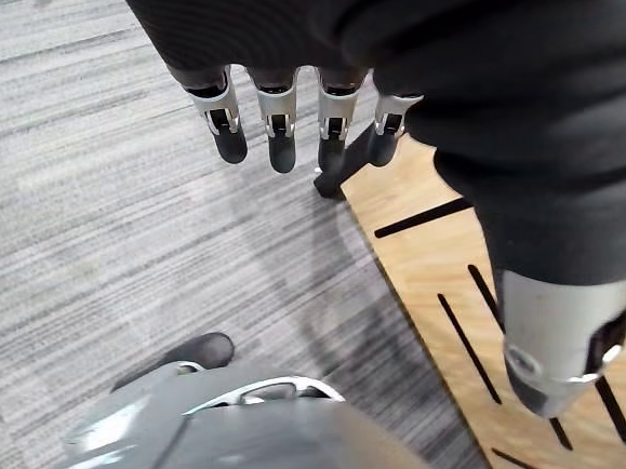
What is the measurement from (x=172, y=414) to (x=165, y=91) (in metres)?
0.581

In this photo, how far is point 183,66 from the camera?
96mm

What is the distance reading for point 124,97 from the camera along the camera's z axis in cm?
58.0

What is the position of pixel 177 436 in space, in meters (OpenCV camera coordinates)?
(-0.062, 0.093, 0.147)

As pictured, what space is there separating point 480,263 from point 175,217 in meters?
0.469

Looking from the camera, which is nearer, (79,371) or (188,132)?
(79,371)

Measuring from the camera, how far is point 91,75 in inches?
22.51

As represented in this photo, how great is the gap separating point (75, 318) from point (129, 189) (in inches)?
8.48

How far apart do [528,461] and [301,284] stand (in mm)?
438

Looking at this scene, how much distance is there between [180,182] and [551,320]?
586 millimetres

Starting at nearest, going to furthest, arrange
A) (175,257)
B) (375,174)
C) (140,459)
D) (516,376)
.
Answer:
(516,376) < (140,459) < (375,174) < (175,257)

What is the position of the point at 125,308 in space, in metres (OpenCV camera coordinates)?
(-0.292, 0.117, 0.511)

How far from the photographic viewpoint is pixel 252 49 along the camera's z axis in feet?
0.278

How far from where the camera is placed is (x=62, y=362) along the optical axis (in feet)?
1.554

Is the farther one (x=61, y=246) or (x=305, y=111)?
(x=305, y=111)

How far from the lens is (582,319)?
75 millimetres

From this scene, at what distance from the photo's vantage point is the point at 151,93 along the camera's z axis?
0.594m

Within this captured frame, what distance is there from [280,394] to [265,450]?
7.3cm

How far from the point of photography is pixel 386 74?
65 mm

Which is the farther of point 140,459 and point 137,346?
point 137,346

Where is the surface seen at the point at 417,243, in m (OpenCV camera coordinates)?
(0.146, 0.013, 0.452)

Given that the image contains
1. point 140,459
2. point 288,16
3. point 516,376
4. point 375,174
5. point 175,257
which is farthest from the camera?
point 175,257

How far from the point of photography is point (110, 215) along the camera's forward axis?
21.10 inches
